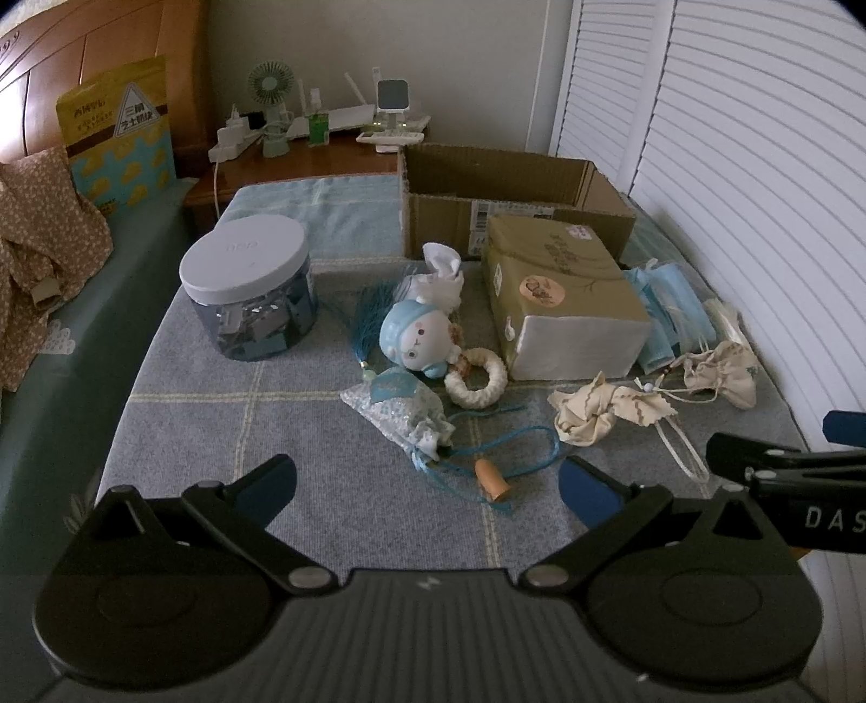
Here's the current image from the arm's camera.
To centre the white-lidded jar by extending the frame, which side should I extend, right or left?
Left.
After an up-down flip of the picture, where would the pale blue plush doll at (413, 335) sit relative to the white-lidded jar: right or left?
Right.
